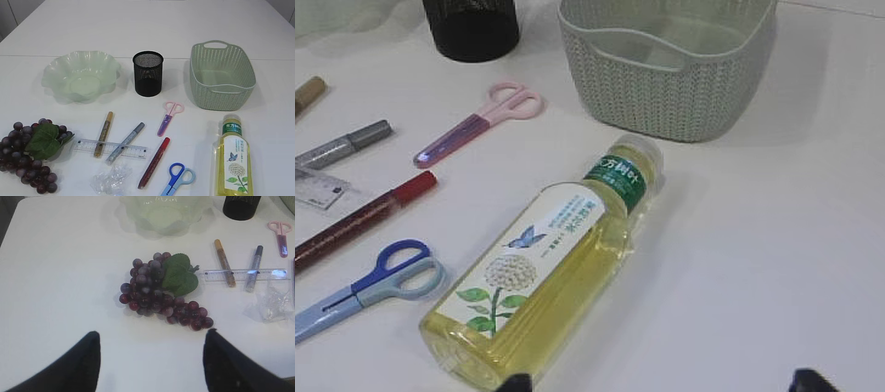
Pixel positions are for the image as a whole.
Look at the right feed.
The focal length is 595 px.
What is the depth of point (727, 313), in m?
0.395
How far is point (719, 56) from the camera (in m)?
0.413
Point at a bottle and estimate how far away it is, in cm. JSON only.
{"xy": [545, 270], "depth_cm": 33.8}
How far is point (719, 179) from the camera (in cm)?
47.3
